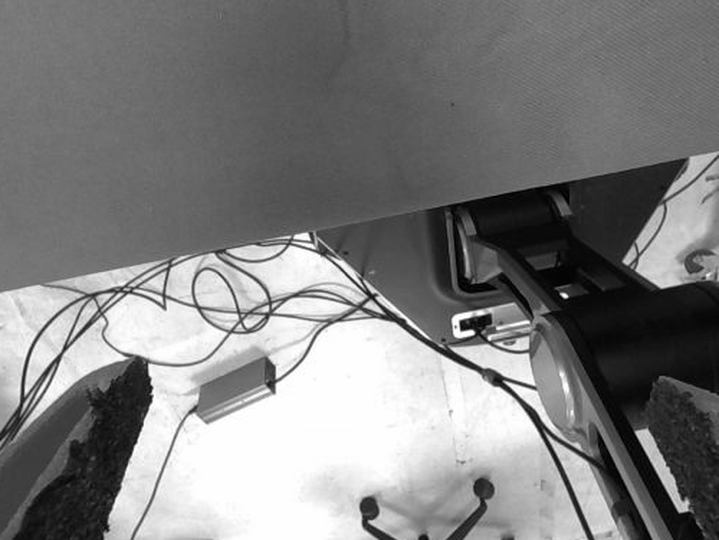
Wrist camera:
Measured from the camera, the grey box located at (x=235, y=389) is 143.2 cm away.
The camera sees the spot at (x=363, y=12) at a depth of 17.9 cm.
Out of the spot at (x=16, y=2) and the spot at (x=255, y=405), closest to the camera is the spot at (x=16, y=2).
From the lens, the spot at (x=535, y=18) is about 18.7 cm away.
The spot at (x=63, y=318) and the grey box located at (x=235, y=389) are 44.3 cm apart.
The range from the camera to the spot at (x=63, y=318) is 130.0 cm.
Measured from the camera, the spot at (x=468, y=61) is 19.3 cm away.
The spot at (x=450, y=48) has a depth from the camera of 18.9 cm.
